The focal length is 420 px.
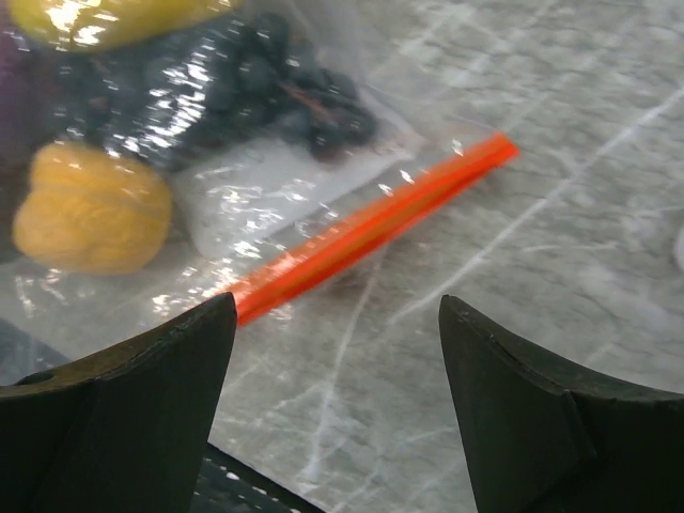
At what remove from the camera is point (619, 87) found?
0.207 m

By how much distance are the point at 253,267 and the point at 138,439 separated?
0.464 ft

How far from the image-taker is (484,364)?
0.324 feet

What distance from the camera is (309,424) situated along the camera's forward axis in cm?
21.9

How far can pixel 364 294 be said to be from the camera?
0.217 metres

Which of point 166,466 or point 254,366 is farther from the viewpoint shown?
point 254,366

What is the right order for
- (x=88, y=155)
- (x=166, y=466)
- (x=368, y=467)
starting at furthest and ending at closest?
(x=368, y=467)
(x=88, y=155)
(x=166, y=466)

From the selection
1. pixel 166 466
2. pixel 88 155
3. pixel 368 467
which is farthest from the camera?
pixel 368 467

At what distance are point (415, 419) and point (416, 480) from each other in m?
0.032

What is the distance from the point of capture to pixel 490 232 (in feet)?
0.695

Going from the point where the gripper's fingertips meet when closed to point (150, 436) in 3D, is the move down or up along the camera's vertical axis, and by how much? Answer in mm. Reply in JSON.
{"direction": "down", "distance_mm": 20}

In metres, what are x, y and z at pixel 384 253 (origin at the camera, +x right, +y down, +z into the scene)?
(0.017, 0.000, 0.216)

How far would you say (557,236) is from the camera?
0.686 feet

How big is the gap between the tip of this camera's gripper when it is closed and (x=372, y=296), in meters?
0.069

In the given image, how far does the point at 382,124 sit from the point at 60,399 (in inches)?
7.37

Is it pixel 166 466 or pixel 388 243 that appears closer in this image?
pixel 166 466

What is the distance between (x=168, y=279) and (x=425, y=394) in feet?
0.489

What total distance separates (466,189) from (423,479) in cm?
15.0

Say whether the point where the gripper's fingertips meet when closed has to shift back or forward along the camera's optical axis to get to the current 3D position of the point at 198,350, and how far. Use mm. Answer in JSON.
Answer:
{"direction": "back", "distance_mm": 34}

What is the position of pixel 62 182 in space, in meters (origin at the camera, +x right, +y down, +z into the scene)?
(-0.126, -0.032, 0.183)

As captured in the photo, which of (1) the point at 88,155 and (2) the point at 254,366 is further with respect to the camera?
(2) the point at 254,366

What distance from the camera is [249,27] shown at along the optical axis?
220mm

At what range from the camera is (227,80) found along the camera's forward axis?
22.0 cm

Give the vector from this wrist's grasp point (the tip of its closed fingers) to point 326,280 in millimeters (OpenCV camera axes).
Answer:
(-7, -5, 69)

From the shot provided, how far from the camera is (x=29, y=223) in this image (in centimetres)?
18.3

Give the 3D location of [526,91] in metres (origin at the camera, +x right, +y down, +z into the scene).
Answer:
(0.089, -0.082, 0.210)

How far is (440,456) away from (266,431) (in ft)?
0.300
